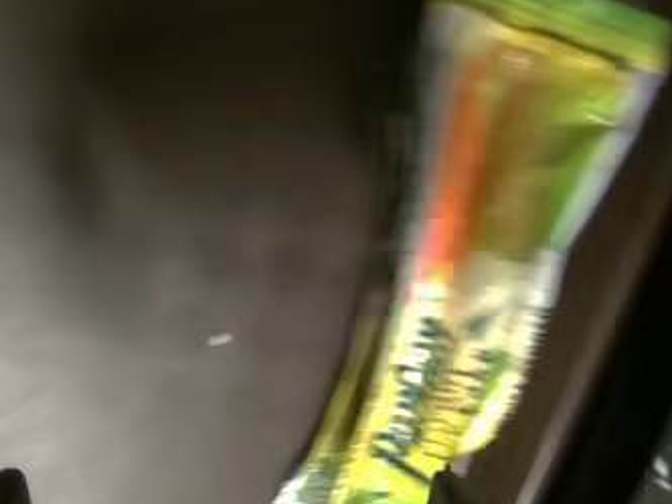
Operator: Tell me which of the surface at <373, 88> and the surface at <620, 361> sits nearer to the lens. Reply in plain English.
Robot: Between the surface at <620, 361> and the surface at <373, 88>, the nearer to the camera turns out to be the surface at <373, 88>.
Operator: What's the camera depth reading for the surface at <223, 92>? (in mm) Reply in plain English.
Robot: The camera is separated from the surface at <223, 92> by 138 millimetres.
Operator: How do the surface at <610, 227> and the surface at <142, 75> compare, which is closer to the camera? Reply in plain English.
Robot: The surface at <610, 227> and the surface at <142, 75> differ in depth, and the closer of them is the surface at <142, 75>.
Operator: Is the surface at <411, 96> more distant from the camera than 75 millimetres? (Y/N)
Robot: Y
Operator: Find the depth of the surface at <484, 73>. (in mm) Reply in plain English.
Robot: The surface at <484, 73> lies at roughly 144 millimetres from the camera.
